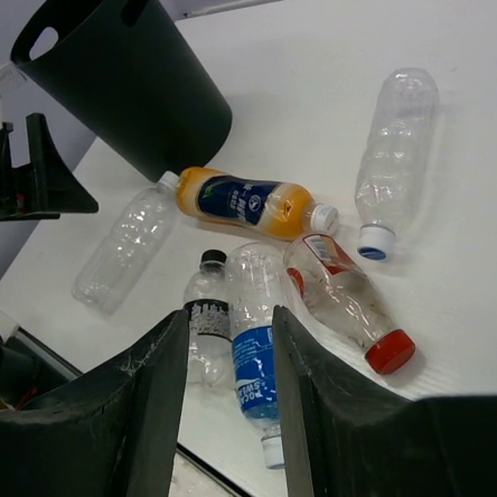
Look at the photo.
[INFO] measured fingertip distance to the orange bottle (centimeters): 32.0
